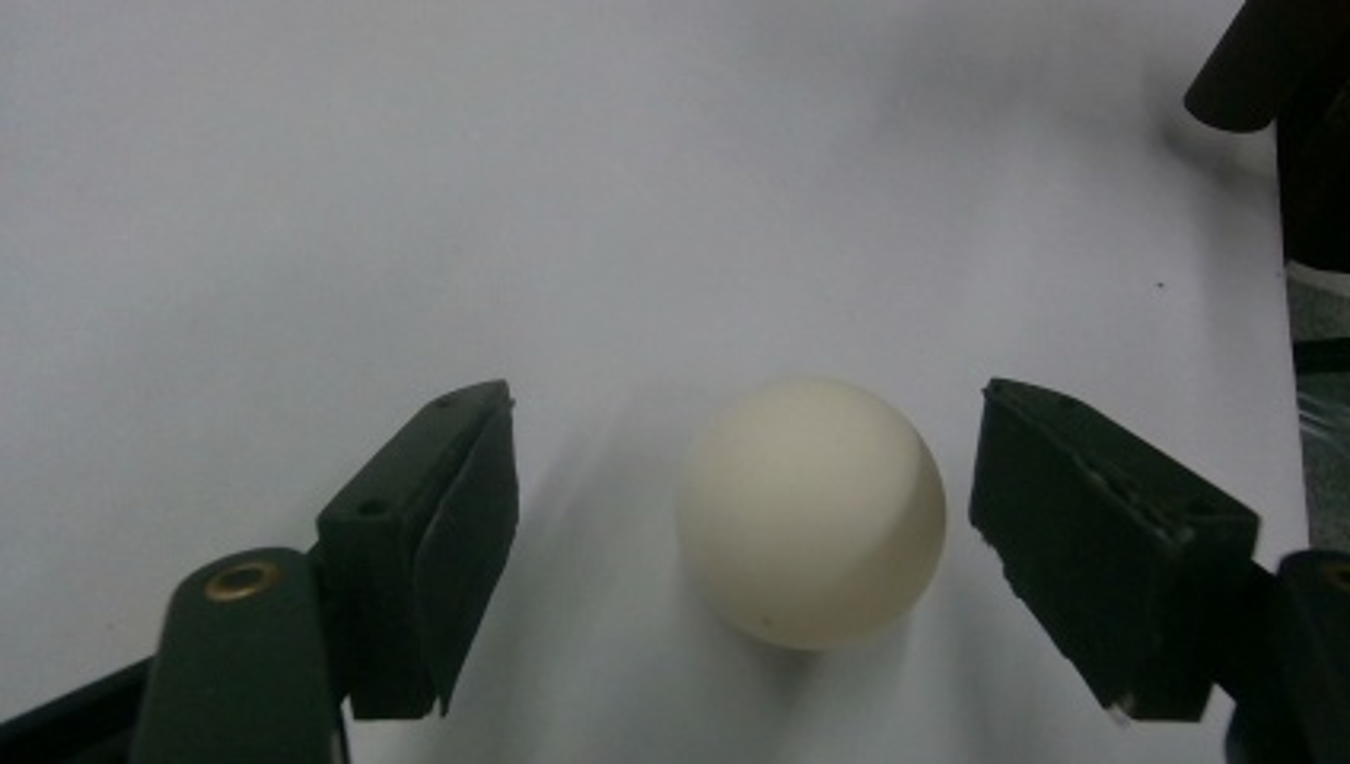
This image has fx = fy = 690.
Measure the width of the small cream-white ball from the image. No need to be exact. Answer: 4 cm
